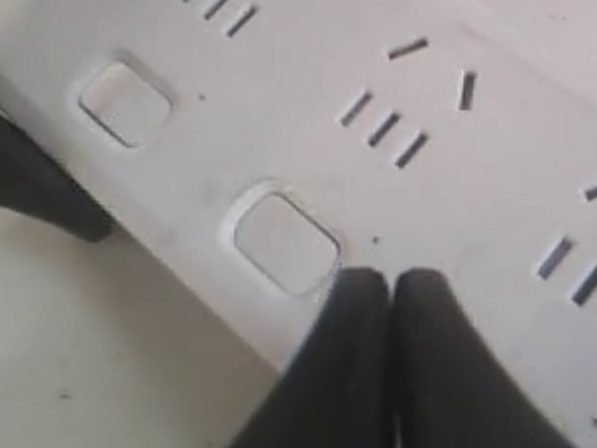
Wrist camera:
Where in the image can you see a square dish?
no square dish visible
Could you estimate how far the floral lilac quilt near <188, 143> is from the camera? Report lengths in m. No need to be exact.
not in view
